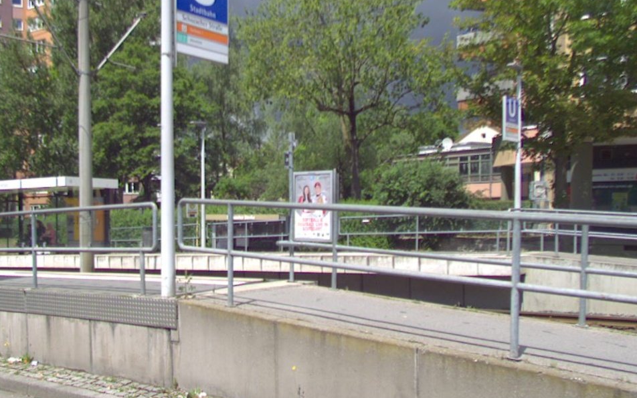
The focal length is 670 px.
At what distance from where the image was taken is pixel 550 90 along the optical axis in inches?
908

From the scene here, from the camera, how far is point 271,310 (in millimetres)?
5608

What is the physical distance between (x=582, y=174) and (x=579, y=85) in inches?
215

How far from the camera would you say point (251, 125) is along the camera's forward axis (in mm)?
60798

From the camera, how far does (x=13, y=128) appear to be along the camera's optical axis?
150 feet

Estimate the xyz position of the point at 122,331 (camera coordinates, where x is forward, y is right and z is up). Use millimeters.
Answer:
(6201, -1891, -1240)

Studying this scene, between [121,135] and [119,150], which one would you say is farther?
[119,150]

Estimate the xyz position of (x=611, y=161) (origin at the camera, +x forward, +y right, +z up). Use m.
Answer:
(28.27, 11.30, 1.37)

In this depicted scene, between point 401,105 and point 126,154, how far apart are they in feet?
62.5

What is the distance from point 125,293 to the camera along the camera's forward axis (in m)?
6.70

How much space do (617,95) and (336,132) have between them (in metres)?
22.1

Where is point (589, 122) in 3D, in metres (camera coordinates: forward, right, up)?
(20.90, 7.70, 2.13)

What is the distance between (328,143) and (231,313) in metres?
37.5

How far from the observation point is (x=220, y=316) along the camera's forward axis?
5544 mm

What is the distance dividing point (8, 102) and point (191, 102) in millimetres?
13438

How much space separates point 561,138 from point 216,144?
30.8 m

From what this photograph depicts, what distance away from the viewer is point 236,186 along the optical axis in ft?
155

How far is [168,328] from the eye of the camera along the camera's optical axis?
586cm

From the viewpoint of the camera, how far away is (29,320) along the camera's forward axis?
7125 mm

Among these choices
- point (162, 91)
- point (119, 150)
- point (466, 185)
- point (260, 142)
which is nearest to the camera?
point (162, 91)

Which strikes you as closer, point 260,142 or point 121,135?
point 121,135

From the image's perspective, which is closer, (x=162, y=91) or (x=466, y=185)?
(x=162, y=91)

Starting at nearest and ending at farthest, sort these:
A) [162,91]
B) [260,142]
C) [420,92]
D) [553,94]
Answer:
[162,91], [553,94], [420,92], [260,142]
